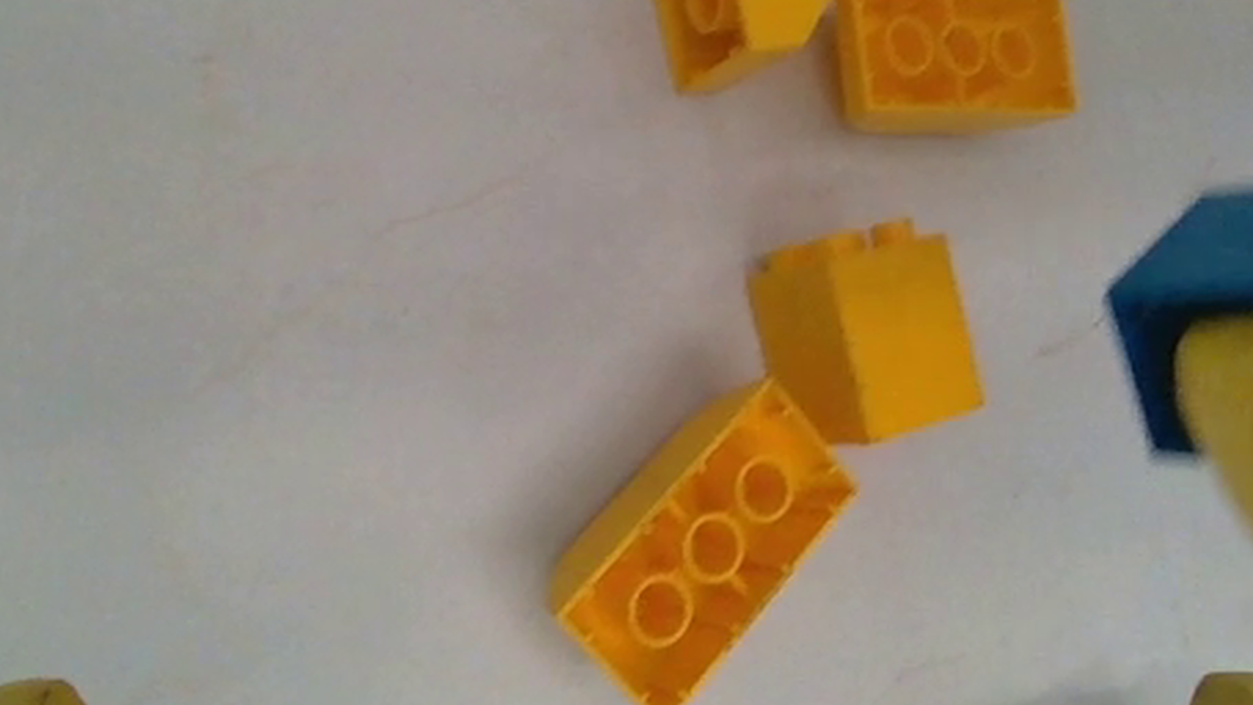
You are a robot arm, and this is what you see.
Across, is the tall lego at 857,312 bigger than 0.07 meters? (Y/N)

N

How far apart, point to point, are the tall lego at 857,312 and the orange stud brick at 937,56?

about 0.071 meters

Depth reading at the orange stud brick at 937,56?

about 0.247 meters

